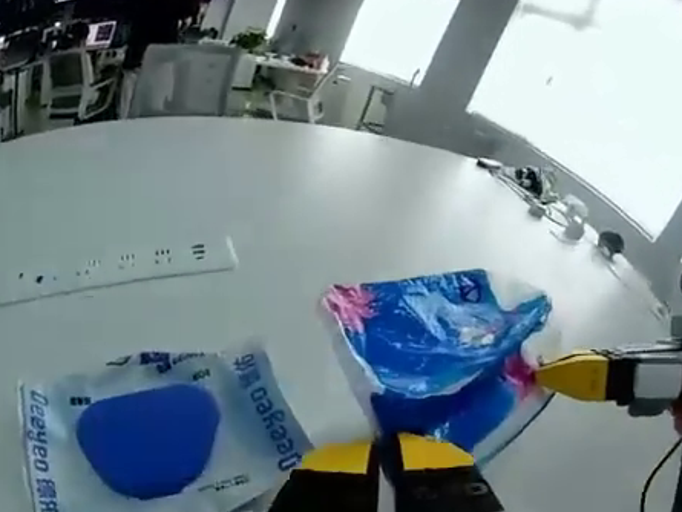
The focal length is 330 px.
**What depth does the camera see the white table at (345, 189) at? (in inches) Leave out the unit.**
22.6

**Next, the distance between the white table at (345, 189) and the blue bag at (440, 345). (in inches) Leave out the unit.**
18.4

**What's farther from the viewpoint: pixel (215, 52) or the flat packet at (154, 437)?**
pixel (215, 52)

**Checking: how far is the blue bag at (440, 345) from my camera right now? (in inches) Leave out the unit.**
5.4

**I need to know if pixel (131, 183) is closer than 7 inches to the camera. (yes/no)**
no

